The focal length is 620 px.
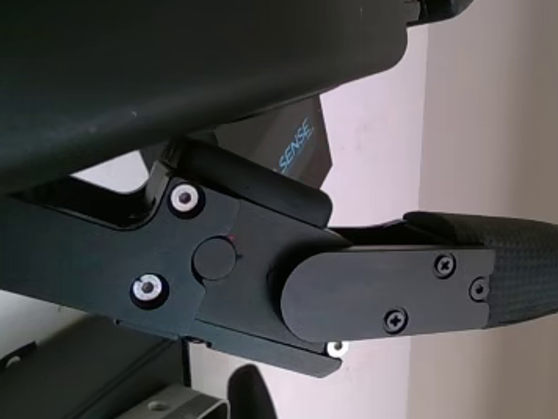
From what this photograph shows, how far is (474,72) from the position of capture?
49.9cm

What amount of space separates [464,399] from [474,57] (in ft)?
1.097

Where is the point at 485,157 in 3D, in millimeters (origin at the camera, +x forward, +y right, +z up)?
(519, 180, 45)

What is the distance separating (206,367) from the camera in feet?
0.943

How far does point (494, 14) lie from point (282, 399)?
339mm

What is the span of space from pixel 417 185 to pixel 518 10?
172 mm

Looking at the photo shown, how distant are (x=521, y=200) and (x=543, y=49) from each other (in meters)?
0.130

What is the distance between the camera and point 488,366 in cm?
57.9

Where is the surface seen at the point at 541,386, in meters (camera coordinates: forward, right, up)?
(0.566, 0.251, -0.170)

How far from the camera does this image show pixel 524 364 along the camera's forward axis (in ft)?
1.853

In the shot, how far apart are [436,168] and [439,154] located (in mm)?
13

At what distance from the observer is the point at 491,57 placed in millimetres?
490

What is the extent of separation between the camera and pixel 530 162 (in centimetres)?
50.6

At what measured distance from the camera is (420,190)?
0.550 metres

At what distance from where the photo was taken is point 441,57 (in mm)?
505

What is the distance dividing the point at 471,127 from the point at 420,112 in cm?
4.5

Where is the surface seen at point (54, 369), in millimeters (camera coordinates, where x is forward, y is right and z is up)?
(184, -63, -45)

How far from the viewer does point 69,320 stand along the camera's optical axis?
20.7 centimetres
